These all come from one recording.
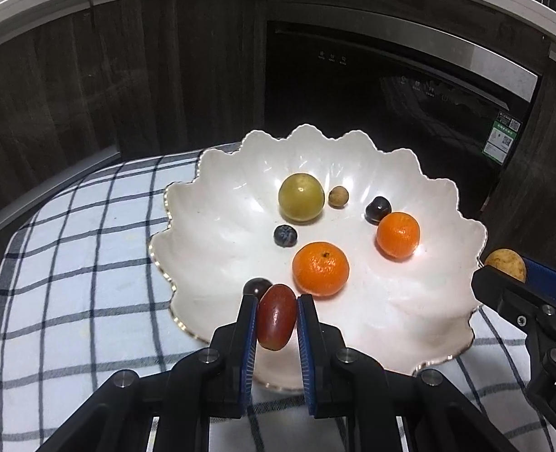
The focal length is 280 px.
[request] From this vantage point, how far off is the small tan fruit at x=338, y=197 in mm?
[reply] Around 304 millimetres.
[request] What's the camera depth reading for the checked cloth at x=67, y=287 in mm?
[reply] The camera is 221 millimetres from the checked cloth at x=67, y=287.
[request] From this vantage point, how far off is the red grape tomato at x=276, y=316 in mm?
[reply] About 114 millimetres.
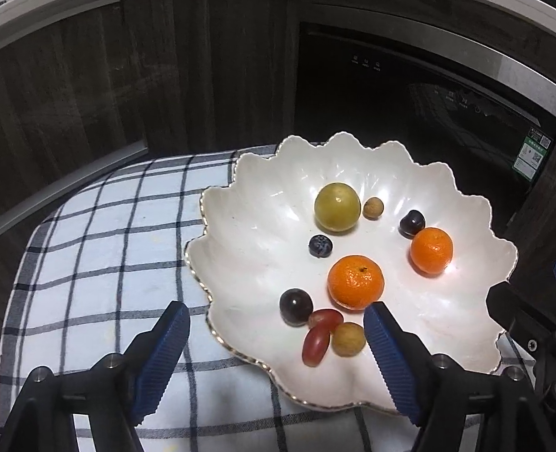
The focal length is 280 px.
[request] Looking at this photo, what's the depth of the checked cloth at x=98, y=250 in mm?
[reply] Maybe 264 millimetres.
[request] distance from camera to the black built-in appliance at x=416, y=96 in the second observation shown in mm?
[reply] 446 millimetres, roughly.
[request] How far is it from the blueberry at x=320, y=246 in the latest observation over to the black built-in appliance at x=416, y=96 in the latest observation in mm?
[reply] Estimated: 398 millimetres.
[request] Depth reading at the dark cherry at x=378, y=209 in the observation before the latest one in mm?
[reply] Maybe 286 millimetres.
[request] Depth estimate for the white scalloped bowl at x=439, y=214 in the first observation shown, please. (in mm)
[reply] 259 millimetres from the camera.
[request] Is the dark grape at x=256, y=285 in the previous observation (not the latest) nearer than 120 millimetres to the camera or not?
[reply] no
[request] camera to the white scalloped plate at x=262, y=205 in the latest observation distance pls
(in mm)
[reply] 283 millimetres or so.
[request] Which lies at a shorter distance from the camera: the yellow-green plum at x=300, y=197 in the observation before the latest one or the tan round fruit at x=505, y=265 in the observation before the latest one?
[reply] Going with the tan round fruit.
